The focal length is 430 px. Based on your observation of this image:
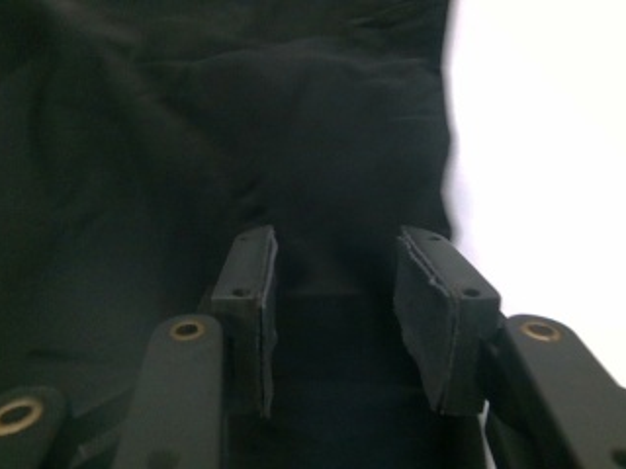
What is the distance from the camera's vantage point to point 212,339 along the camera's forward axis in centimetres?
6.6

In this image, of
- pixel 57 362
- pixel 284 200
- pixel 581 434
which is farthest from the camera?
pixel 284 200

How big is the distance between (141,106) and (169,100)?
0.011m

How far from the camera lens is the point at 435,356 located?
0.265 feet

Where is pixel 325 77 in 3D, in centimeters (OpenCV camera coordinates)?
(0.5, -6.6, 17.7)

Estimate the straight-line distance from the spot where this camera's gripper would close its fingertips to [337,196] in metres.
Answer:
0.049

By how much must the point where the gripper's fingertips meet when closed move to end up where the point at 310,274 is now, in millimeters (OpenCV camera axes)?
(-6, 7, 31)

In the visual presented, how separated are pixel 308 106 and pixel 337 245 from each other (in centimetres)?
6.2

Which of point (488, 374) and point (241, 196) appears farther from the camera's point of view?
point (241, 196)

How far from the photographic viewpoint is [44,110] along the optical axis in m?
0.169

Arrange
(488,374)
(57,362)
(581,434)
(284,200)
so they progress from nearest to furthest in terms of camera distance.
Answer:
(581,434)
(488,374)
(57,362)
(284,200)

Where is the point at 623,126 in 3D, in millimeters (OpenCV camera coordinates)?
(135, -47, 189)

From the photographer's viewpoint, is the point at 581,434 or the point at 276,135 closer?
the point at 581,434

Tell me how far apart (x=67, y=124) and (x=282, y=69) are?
9.1cm

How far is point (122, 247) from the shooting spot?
0.492 feet

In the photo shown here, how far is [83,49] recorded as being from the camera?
0.176m

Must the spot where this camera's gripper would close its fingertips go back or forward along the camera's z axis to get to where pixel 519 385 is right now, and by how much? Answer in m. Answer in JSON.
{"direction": "back", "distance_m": 0.052}

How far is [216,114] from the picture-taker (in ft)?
0.564

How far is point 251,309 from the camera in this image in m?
0.073

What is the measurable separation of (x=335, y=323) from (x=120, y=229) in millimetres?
86

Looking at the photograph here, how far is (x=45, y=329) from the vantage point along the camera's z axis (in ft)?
0.431

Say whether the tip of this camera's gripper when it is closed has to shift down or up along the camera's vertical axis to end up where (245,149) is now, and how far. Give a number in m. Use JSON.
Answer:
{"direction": "up", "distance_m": 0.040}

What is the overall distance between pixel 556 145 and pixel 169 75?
0.166 meters

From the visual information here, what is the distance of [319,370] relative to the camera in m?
0.126

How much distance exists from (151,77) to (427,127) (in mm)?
116

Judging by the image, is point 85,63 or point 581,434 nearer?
point 581,434

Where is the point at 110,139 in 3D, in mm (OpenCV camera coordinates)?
(-81, -38, 167)
